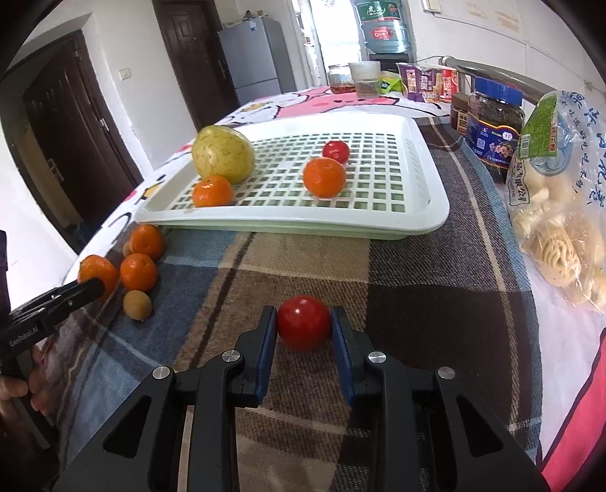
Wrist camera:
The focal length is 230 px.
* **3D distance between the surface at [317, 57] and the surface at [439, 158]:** 322 cm
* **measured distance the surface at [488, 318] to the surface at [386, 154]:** 21 cm
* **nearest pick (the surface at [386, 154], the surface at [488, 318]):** the surface at [488, 318]
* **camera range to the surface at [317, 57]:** 229 cm
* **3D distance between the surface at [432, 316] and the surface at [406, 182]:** 13 cm
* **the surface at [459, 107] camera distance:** 26 cm
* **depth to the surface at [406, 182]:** 20 cm
